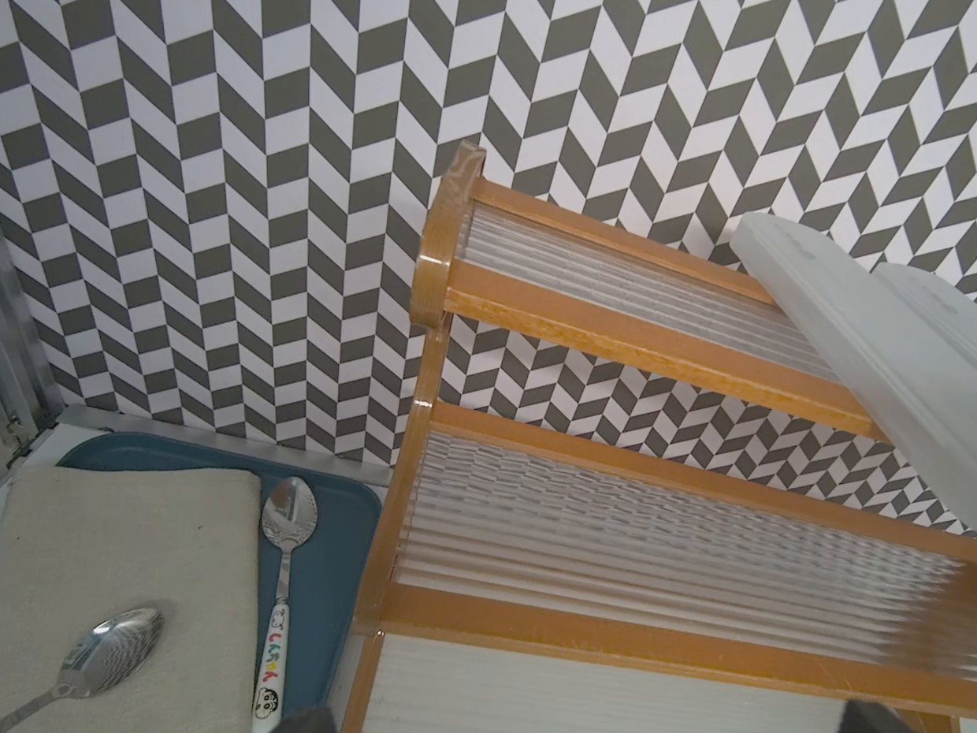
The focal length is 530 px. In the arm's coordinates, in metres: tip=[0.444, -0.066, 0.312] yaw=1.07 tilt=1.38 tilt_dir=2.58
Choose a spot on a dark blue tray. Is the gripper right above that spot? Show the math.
Dark blue tray: pixel (332, 516)
Spot straight below the gripper: below the image
Offset right in the image ≈ -0.104 m
Offset up in the image ≈ 0.252 m
Image right, in the arm's axes = (cos(yaw), sin(yaw)) = (cos(1.07), sin(1.07)) = (0.480, 0.877)
Image up, in the arm's axes = (-sin(yaw), cos(yaw)) = (-0.877, 0.480)
Move = offset right × image right + offset up × image up = -0.104 × (0.480, 0.877) + 0.252 × (-0.877, 0.480) = (-0.271, 0.030) m
New position = tip + move = (0.444, -0.066) + (-0.271, 0.030) = (0.173, -0.036) m
Distance to move = √((-0.271)² + 0.030²) = 0.273 m
Lined up (within 0.02 m)? 0.273 ≥ 0.02, so no
